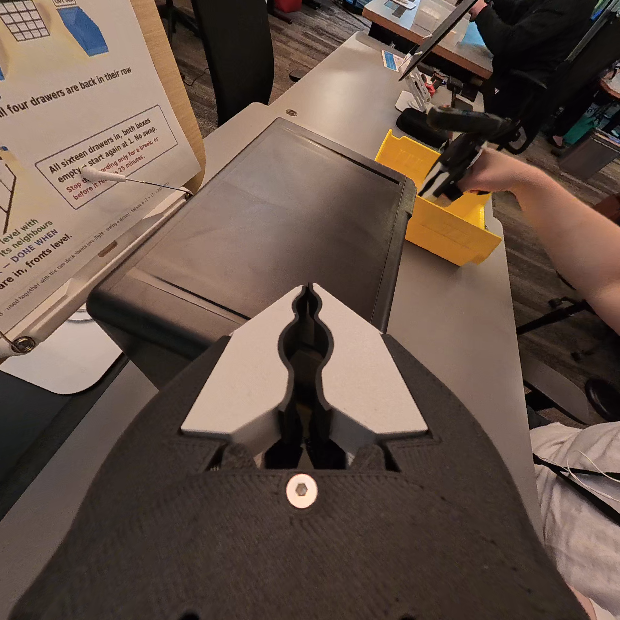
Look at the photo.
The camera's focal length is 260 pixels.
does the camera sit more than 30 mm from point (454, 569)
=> yes
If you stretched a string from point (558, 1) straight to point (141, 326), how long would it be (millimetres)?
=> about 2329 mm
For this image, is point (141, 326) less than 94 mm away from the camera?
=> no
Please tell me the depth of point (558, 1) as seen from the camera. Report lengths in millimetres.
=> about 1288 mm
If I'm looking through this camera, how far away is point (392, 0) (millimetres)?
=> about 1562 mm
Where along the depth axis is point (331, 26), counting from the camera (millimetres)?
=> about 3562 mm
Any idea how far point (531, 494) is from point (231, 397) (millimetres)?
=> about 498 mm
